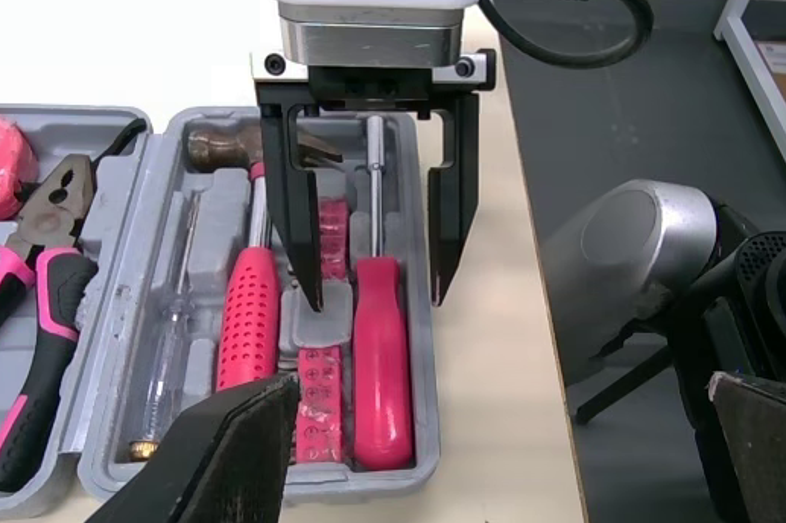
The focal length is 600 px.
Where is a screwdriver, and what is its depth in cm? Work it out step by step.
Pixel: (250, 324)
Opposite edges: (231, 276), (279, 279)
Size in pixels = sqrt((279 - 231)**2 + (279 - 276)**2) = 48 px
True size ~ 1.9 cm
Depth = focal length * true size / size in pixels = 600 * 1.9 / 48 = 23.8 cm
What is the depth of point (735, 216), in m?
0.384
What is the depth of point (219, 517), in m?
0.067
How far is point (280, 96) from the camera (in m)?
0.191
